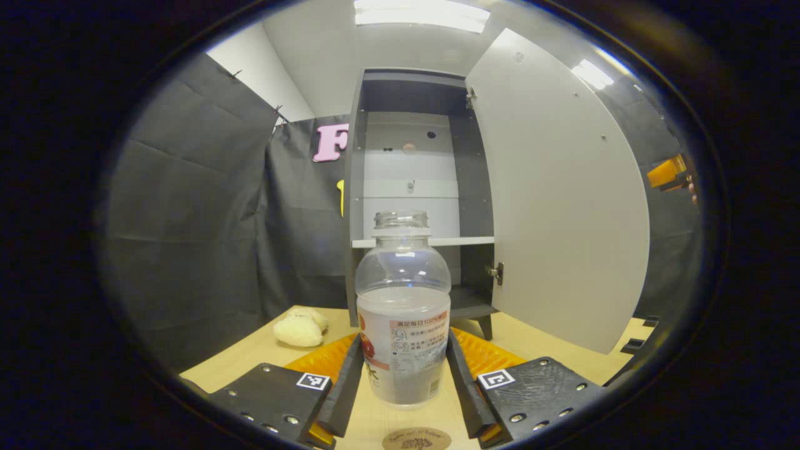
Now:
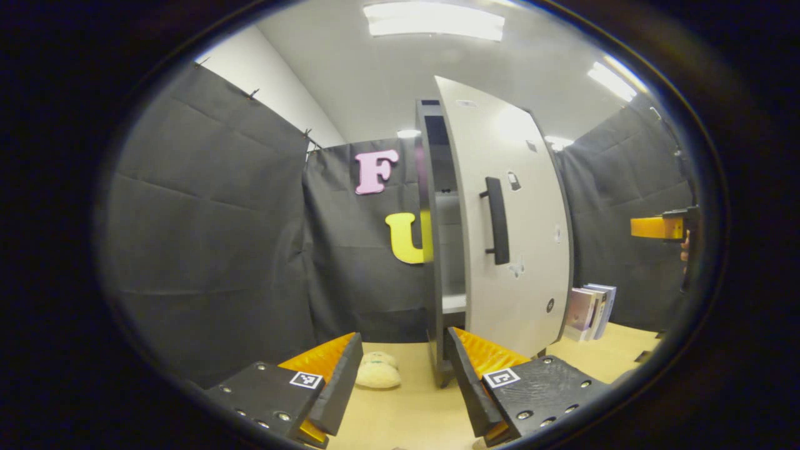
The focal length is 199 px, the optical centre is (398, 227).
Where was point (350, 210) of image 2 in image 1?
[305, 175]
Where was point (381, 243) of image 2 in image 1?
[330, 206]
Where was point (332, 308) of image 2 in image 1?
[277, 268]
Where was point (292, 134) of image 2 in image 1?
[263, 109]
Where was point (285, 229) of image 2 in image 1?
[243, 191]
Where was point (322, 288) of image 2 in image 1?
[271, 250]
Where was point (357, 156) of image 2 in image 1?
[319, 128]
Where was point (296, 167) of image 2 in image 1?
[262, 138]
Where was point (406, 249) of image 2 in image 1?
hidden
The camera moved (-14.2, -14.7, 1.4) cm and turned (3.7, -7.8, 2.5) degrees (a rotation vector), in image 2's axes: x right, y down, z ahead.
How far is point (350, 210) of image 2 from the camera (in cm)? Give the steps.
Same point in image 1: (305, 175)
Lens distortion: too large to triangulate
Depth by eye ≈ 116.8 cm
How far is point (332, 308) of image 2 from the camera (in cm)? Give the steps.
Same point in image 1: (277, 268)
Lens distortion: too large to triangulate
Depth by eye ≈ 98.2 cm
